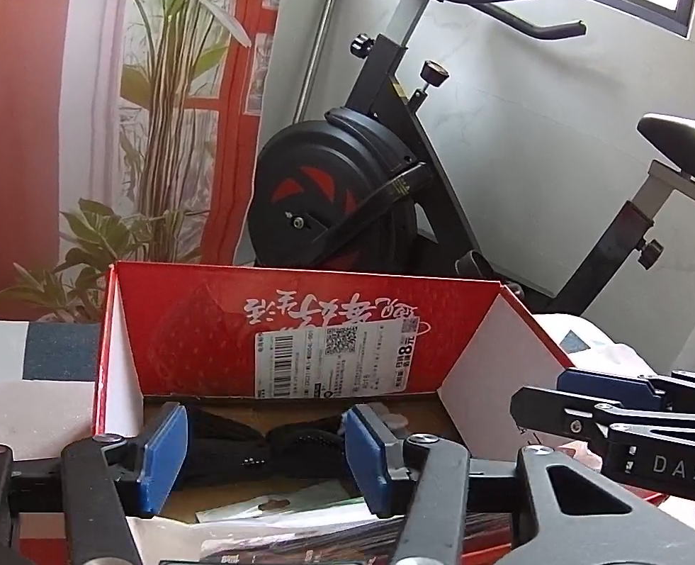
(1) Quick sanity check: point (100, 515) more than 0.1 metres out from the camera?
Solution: No
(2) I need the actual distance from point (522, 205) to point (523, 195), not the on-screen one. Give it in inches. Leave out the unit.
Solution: 0.9
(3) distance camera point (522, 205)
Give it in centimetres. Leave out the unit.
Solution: 107.8
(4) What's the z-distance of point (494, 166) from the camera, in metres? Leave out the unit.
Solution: 1.093
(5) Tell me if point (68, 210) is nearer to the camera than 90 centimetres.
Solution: Yes
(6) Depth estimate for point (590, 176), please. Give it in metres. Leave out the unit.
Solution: 0.971
